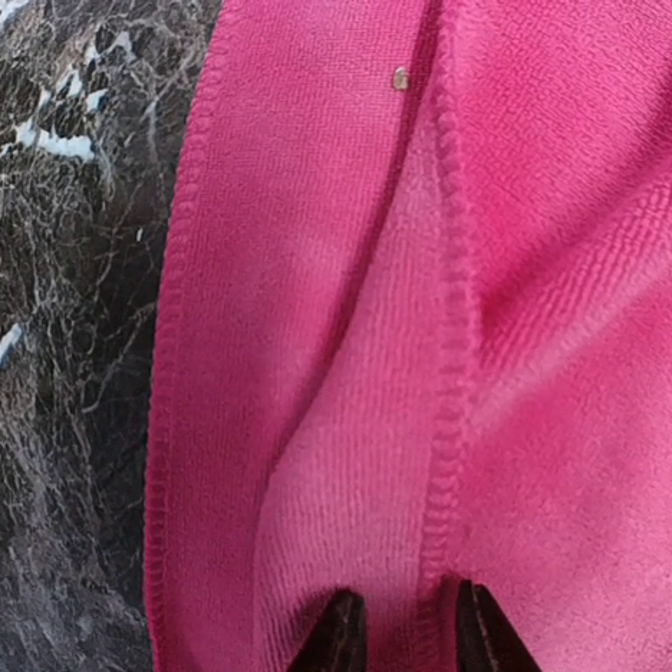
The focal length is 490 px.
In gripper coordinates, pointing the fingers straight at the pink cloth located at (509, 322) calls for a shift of 16 millimeters right and 57 millimeters up.
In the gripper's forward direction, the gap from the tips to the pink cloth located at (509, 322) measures 15 millimeters.
